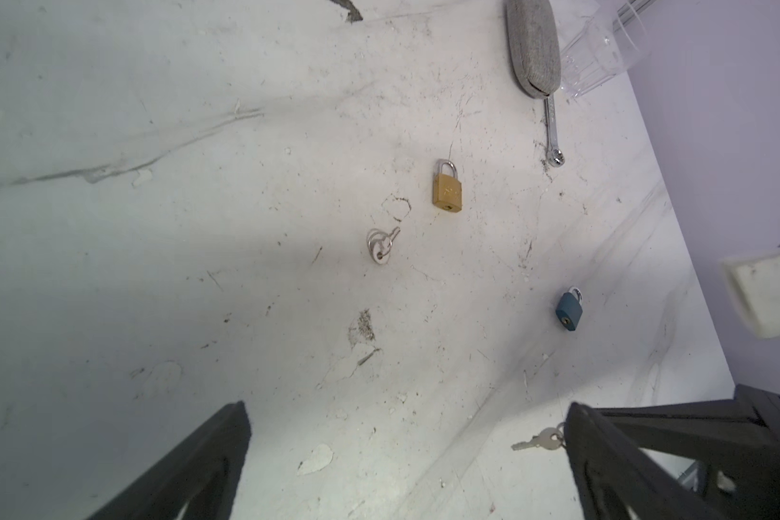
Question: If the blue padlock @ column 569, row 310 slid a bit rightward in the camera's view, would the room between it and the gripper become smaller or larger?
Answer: larger

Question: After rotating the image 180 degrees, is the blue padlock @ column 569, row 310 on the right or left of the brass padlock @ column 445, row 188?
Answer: left

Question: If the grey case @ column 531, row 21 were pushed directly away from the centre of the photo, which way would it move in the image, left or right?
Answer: right

